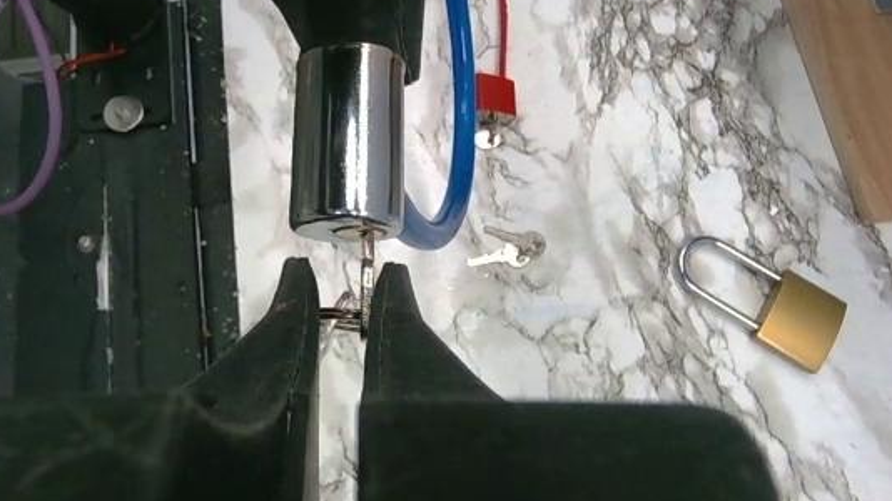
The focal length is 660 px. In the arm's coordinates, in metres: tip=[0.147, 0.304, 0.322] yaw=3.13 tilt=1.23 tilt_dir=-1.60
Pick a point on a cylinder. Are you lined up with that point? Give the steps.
Cylinder: at (348, 147)
Going straight down, the gripper lands at: (356, 382)
Error right in the image ≈ -0.002 m
Error up in the image ≈ 0.022 m
Image right, in the arm's axes = (cos(yaw), sin(yaw)) = (cos(3.13), sin(3.13)) = (-1.000, 0.012)
Image up, in the arm's axes = (-sin(yaw), cos(yaw)) = (-0.012, -1.000)
Move = error right · image right + error up · image up = -0.002 · (-1.000, 0.012) + 0.022 · (-0.012, -1.000) = (0.002, -0.022) m
Goal = tip + move = (0.147, 0.304) + (0.002, -0.022) = (0.149, 0.282) m
Length of the move = √(0.002² + (-0.022)²) = 0.022 m
Lined up (within 0.02 m)? 0.022 ≥ 0.02, so no
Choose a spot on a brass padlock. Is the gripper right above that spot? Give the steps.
Brass padlock: at (790, 316)
Going straight down, the gripper lands at: (356, 382)
Error right in the image ≈ 0.299 m
Error up in the image ≈ 0.037 m
Image right, in the arm's axes = (cos(yaw), sin(yaw)) = (cos(3.13), sin(3.13)) = (-1.000, 0.012)
Image up, in the arm's axes = (-sin(yaw), cos(yaw)) = (-0.012, -1.000)
Move = error right · image right + error up · image up = 0.299 · (-1.000, 0.012) + 0.037 · (-0.012, -1.000) = (-0.299, -0.033) m
Goal = tip + move = (0.147, 0.304) + (-0.299, -0.033) = (-0.152, 0.271) m
Length of the move = √((-0.299)² + (-0.033)²) = 0.301 m
Lined up (within 0.02 m)? 0.301 ≥ 0.02, so no
